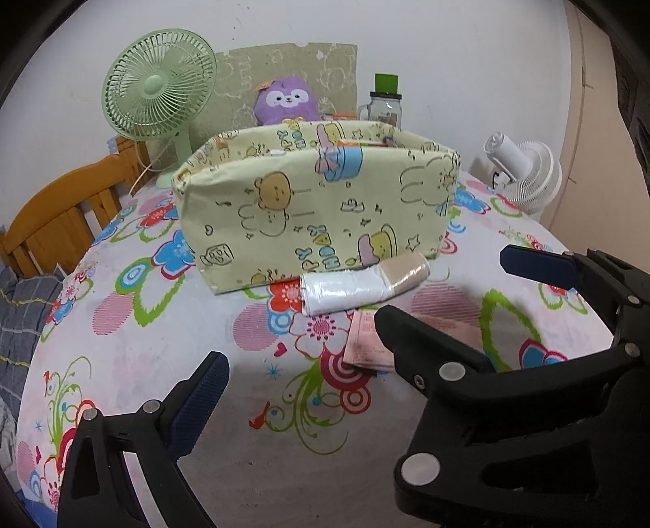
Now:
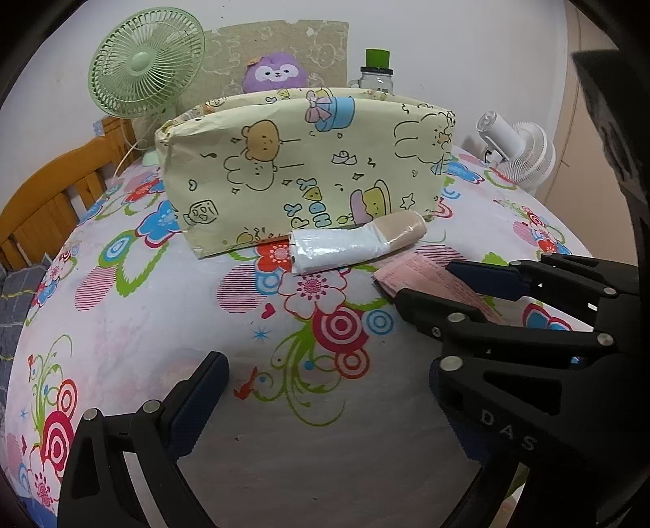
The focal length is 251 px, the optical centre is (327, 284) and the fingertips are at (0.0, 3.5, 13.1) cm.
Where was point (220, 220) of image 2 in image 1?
[235, 262]
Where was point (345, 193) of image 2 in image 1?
[353, 237]
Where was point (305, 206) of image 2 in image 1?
[315, 250]
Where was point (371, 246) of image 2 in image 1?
[377, 290]
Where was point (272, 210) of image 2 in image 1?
[284, 254]
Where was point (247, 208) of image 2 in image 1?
[260, 252]
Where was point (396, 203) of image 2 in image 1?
[402, 245]
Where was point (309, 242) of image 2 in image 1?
[318, 286]
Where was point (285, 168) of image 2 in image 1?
[296, 216]
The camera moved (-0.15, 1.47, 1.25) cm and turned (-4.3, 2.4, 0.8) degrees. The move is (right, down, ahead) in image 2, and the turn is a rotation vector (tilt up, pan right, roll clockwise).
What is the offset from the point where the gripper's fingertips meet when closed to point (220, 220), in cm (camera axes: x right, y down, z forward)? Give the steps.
Match in image 1: (235, 262)
Lens distortion: too large to triangulate
Depth ~ 14.6 cm
Right of the camera ~ -6.8 cm
Down from the camera ~ -4.1 cm
From the fingertips = (right, down, depth) - fingertips = (-6.8, -4.1, 14.6) - (0.0, 3.5, 13.1) = (-6.8, -7.6, 1.5) cm
If I closed now, would that point be between the fingertips? no
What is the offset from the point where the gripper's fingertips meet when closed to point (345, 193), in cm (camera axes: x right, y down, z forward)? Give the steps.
Match in image 1: (353, 237)
Lens distortion: too large to triangulate
Depth ~ 15.7 cm
Right of the camera ~ 1.2 cm
Down from the camera ~ -6.0 cm
From the fingertips = (right, down, depth) - fingertips = (1.2, -6.0, 15.7) - (0.0, 3.5, 13.1) = (1.2, -9.5, 2.6) cm
If I closed now, would that point be between the fingertips? no
